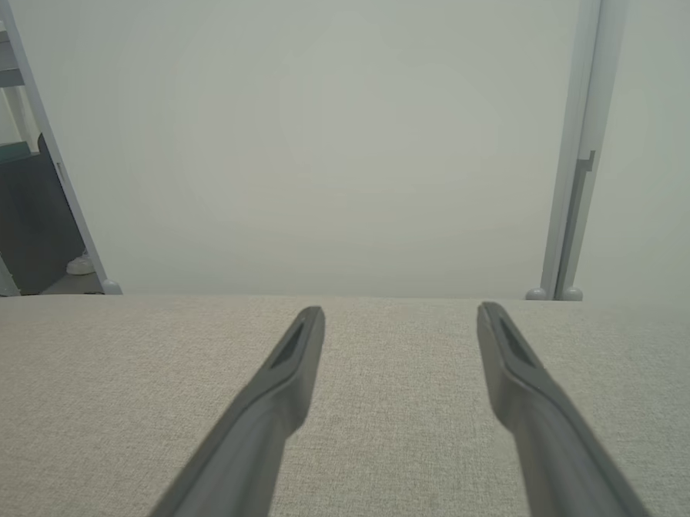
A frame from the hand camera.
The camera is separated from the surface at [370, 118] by 658 mm.
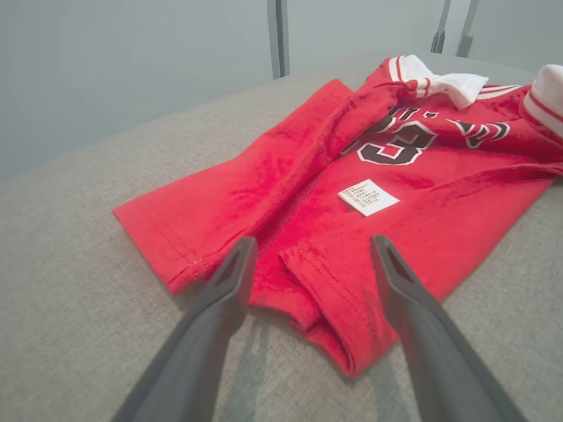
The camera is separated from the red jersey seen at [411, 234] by 148 mm.
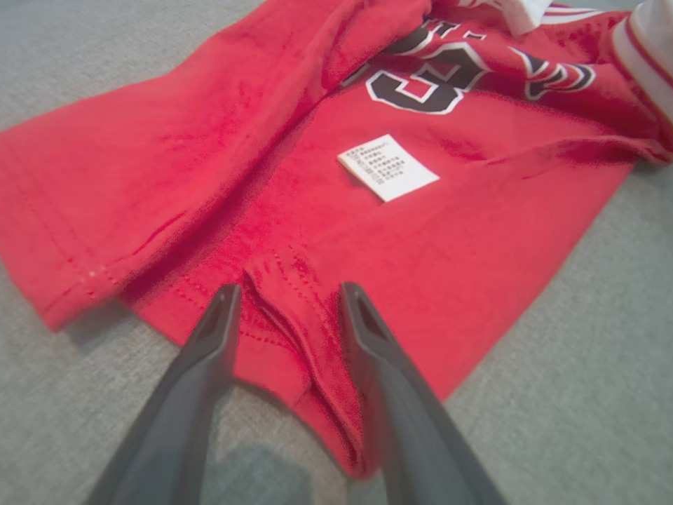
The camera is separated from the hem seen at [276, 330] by 99 mm.
